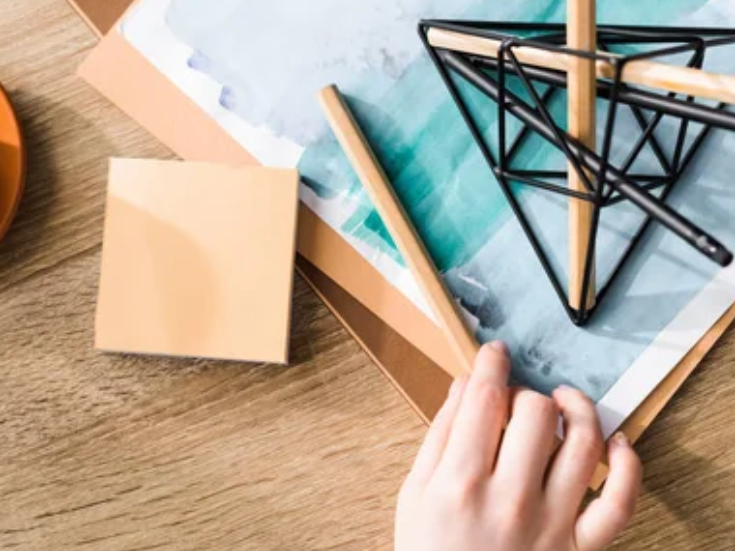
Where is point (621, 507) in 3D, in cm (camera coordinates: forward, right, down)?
(51, 13, 12)

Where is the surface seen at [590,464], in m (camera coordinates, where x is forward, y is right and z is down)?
(0.52, 0.12, 0.10)

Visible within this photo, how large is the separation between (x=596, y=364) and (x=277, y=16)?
0.26m

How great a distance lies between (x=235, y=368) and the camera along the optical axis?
1.80 ft

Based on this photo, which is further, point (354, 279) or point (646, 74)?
point (354, 279)

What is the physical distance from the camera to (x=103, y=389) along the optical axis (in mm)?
545

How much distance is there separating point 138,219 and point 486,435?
22 centimetres

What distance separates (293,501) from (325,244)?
0.47ft

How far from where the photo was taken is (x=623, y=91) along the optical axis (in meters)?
0.49

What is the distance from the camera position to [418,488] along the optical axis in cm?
53

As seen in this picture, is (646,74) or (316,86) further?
(316,86)

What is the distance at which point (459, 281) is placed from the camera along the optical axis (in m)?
0.54

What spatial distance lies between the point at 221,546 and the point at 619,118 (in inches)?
12.7

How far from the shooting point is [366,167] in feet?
1.75

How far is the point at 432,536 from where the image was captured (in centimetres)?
52

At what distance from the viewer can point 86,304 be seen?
1.79 ft

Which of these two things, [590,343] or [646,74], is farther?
[590,343]

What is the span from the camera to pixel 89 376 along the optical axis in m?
0.54

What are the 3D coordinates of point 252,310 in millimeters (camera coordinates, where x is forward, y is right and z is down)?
(528, -62, 19)

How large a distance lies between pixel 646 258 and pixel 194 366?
26 centimetres

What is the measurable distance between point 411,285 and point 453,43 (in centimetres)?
13
